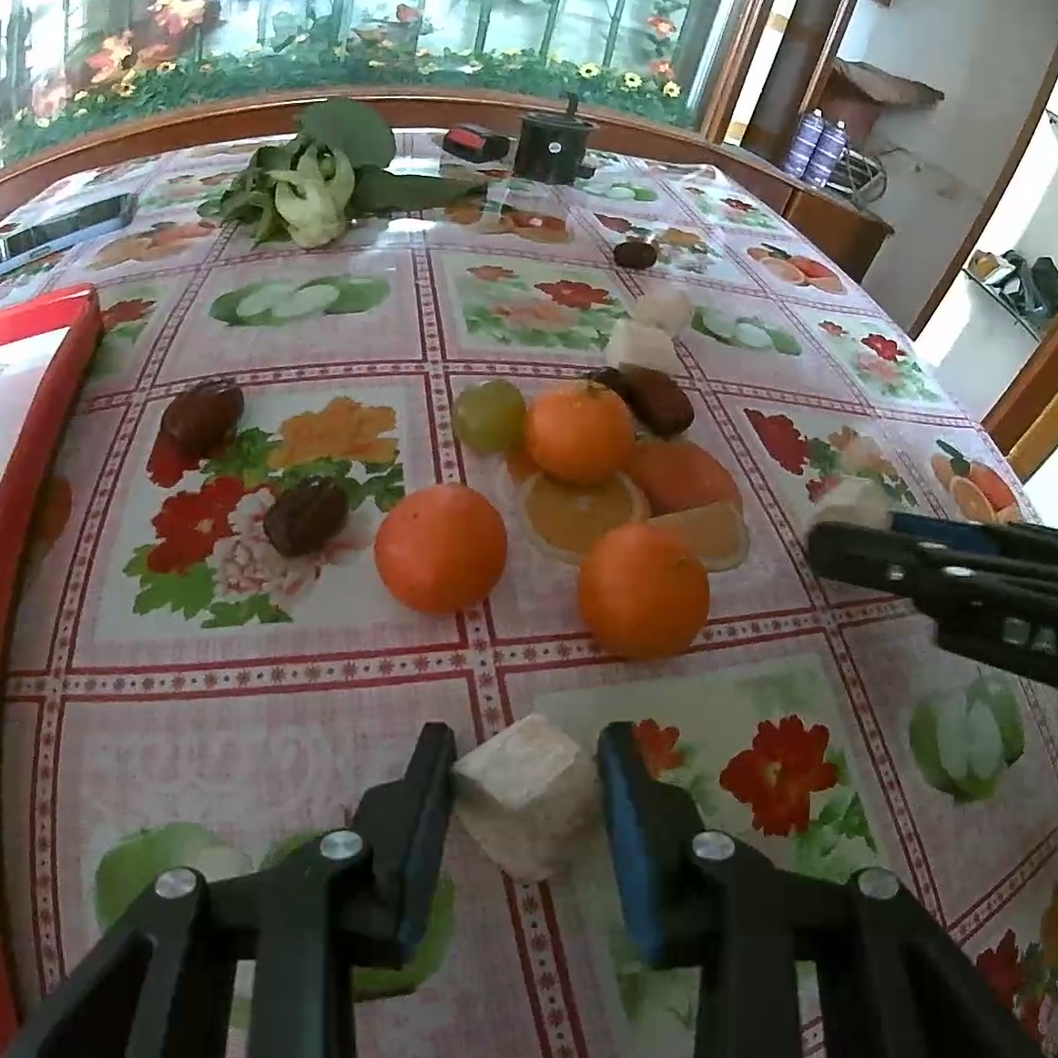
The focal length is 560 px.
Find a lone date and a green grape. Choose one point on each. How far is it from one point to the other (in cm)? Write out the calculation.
Lone date: at (633, 255), depth: about 29.3 cm
Green grape: at (489, 416), depth: about 17.3 cm
Gap in the image plane: about 16.9 cm
Depth gap = 29.3 - 17.3 = 12.0 cm
Straight-line distance = sqrt(gap in the image plane^2 + depth gap^2) = sqrt(16.9^2 + 12.0^2) = 20.7 cm
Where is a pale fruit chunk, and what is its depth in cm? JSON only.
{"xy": [523, 804], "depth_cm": 9.7}
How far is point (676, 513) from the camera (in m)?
0.19
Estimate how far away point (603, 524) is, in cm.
17.8
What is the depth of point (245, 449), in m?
0.17
